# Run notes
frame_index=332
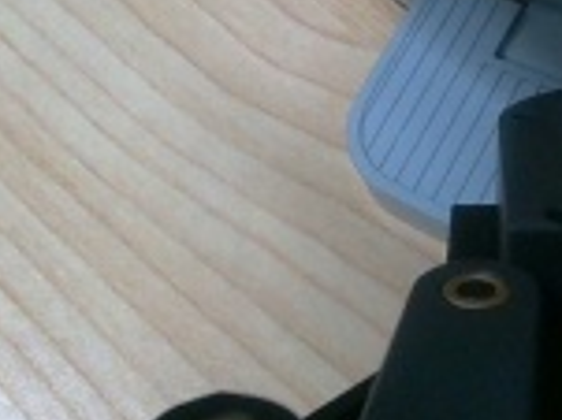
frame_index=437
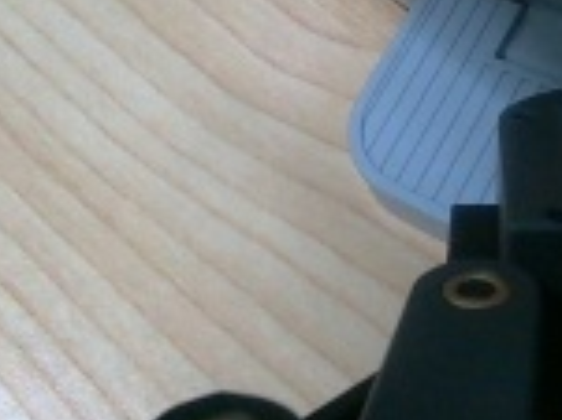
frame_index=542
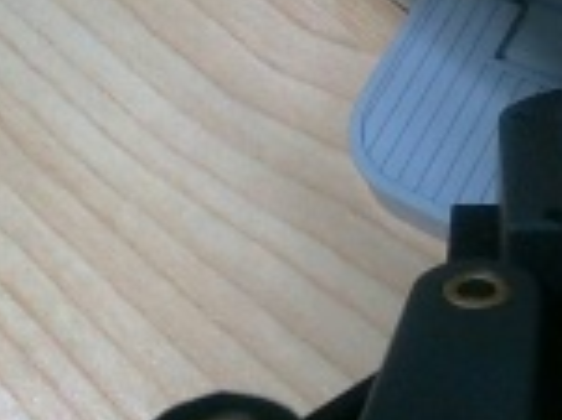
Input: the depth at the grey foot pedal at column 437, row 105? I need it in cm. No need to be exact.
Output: 12
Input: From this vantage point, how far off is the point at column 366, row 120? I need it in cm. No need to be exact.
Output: 12
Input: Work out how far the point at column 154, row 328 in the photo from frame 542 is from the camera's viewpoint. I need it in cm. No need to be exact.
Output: 13
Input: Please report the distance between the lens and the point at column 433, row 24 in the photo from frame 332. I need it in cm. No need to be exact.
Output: 13
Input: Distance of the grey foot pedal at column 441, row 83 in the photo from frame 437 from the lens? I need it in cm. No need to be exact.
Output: 12
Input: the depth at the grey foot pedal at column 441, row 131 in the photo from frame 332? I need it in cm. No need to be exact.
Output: 12
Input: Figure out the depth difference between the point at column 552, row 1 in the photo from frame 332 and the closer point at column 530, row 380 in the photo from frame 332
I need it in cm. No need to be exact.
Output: 6
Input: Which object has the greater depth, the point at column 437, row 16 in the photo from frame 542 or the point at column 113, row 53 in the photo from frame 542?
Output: point at column 113, row 53 in the photo from frame 542
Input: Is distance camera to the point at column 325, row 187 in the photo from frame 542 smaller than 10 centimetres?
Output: no
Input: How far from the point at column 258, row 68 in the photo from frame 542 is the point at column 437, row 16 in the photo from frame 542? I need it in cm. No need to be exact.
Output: 4
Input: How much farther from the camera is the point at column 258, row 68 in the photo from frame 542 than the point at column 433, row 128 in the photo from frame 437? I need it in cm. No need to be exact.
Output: 3
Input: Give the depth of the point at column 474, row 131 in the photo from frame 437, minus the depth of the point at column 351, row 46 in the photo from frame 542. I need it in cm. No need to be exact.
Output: -3
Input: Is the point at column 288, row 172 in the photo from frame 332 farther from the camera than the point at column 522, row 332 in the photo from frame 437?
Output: yes
